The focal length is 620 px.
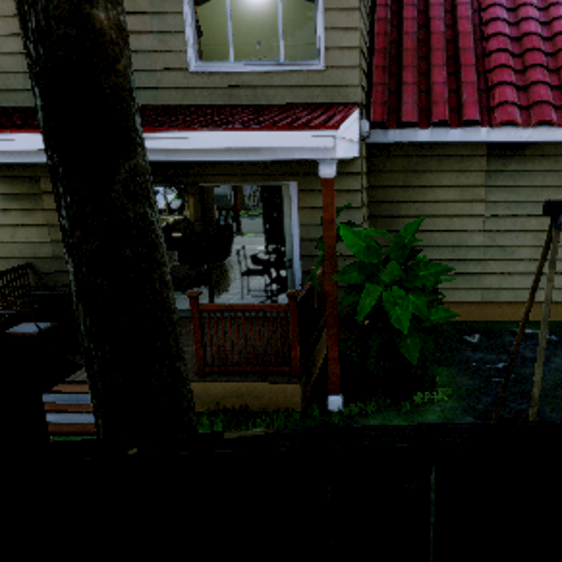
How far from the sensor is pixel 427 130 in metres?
9.76

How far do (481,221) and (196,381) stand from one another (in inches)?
225

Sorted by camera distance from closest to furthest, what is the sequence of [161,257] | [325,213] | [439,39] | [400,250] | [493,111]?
[161,257] → [400,250] → [325,213] → [493,111] → [439,39]

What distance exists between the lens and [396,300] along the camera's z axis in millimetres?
6227

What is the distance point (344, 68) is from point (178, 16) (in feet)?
8.13

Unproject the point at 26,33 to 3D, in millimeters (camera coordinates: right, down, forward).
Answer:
(-920, -907, 2589)

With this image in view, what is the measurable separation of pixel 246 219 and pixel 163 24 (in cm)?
2258

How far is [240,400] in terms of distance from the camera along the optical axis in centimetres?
737

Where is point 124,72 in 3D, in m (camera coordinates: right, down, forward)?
(-0.60, -0.82, 2.69)

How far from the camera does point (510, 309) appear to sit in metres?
10.5

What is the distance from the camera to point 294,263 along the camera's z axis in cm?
997

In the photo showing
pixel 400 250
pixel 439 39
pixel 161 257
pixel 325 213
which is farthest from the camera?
pixel 439 39

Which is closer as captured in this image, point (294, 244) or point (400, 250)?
point (400, 250)

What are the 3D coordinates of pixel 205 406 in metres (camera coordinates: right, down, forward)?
(-0.85, 1.51, 7.47)

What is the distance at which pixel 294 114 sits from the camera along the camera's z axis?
7.95m

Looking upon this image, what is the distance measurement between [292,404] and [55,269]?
5.37m

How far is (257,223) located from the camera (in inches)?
1188

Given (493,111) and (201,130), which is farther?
(493,111)

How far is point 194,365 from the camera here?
7973mm

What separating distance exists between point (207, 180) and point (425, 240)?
3.73 meters

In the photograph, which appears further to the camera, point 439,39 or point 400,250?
point 439,39

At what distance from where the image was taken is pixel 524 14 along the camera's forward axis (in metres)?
10.8

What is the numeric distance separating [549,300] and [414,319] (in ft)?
6.35
